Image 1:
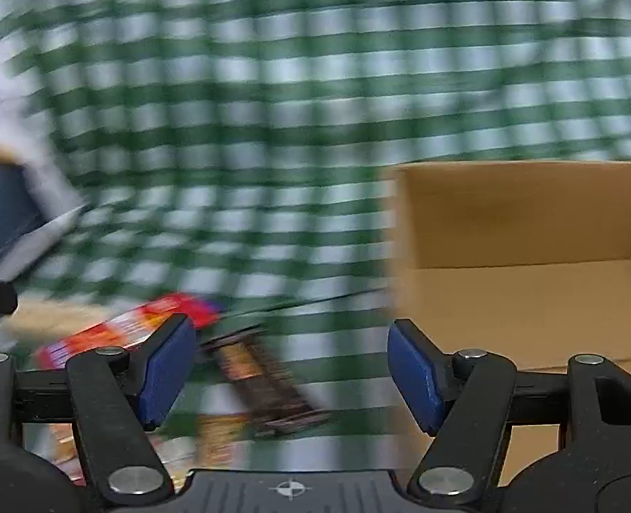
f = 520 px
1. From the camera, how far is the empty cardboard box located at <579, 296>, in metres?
0.418
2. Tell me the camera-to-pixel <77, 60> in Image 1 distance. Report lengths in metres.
0.580
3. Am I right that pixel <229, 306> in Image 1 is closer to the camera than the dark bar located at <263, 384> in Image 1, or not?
no
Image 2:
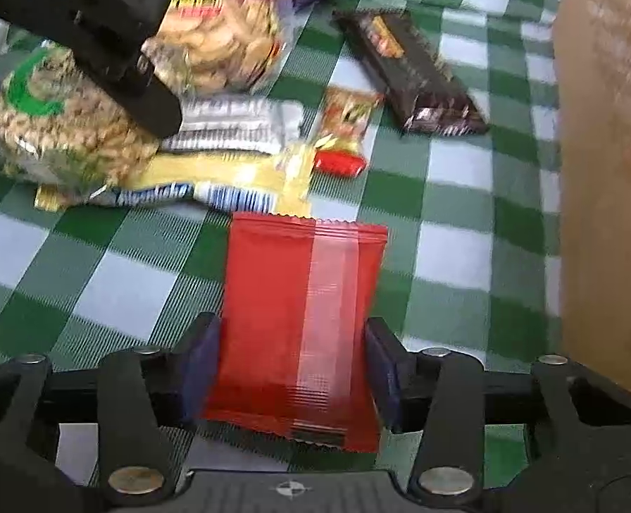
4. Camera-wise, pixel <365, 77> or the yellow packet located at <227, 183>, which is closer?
yellow packet located at <227, 183>
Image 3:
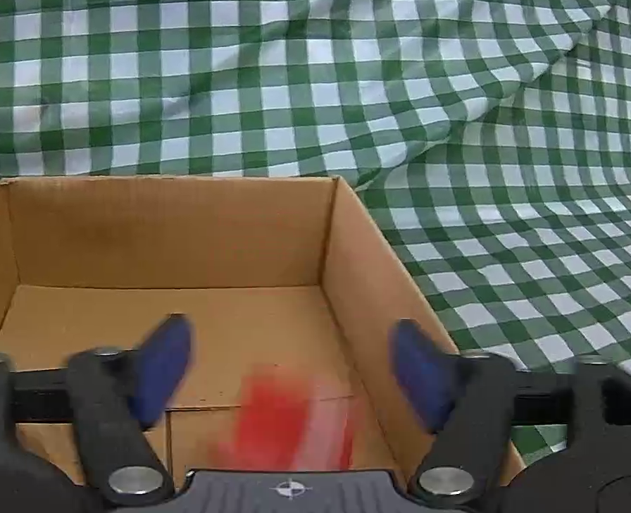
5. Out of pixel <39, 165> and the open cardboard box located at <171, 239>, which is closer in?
open cardboard box located at <171, 239>
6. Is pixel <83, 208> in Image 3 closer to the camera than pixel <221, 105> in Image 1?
yes
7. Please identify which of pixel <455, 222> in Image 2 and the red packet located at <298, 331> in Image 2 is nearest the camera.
red packet located at <298, 331> in Image 2
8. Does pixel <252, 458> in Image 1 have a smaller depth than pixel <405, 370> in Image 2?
no
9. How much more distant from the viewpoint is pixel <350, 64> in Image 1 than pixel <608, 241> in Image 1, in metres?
0.173
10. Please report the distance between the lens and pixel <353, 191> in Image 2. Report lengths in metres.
0.237
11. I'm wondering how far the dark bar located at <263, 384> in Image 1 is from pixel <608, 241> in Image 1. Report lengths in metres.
0.333
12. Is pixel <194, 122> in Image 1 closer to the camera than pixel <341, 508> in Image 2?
no
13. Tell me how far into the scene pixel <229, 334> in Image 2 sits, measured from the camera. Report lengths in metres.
0.141
